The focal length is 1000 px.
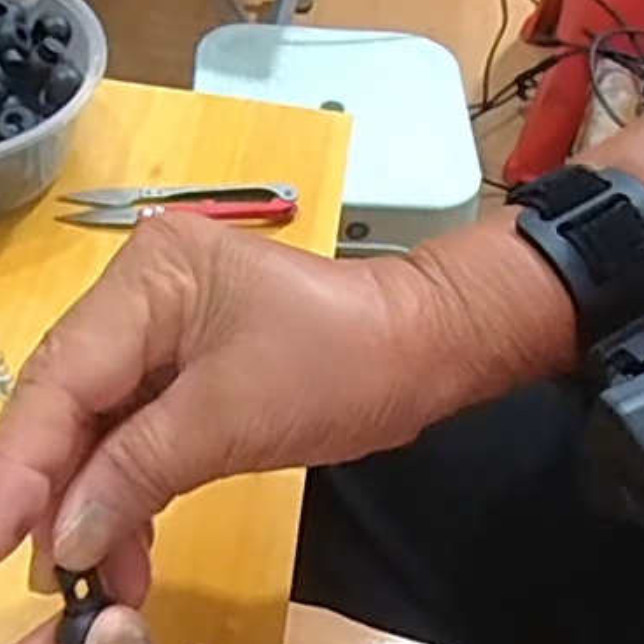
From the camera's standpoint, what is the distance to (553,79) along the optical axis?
1.111 meters

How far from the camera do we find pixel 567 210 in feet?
0.883

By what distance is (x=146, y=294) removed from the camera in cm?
24.2

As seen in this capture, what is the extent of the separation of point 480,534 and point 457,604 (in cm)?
3.3

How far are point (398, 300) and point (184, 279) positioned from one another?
0.055 meters

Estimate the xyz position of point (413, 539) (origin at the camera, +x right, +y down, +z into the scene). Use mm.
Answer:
(42, 99, 464)

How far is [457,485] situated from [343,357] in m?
0.243

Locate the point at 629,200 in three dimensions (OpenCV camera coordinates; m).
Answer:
(0.083, -0.033, 0.269)

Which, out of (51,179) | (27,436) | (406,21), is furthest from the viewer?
(406,21)

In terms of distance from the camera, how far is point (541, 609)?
0.456 metres

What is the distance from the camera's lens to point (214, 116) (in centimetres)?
47.9

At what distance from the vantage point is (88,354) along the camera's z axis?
0.776 ft

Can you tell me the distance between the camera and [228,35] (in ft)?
3.039

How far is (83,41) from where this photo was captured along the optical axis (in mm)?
431

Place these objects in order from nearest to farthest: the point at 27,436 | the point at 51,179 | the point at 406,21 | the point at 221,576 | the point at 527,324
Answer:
1. the point at 27,436
2. the point at 527,324
3. the point at 221,576
4. the point at 51,179
5. the point at 406,21

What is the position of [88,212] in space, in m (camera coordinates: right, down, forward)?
(-0.102, -0.048, 0.431)

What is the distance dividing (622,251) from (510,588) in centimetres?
23.8

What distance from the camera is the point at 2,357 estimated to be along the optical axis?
377 mm

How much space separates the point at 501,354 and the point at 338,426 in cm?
4.9

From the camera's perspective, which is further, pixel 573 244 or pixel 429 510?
pixel 429 510

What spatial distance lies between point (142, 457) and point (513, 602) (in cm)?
26.5

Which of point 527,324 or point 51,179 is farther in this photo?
point 51,179
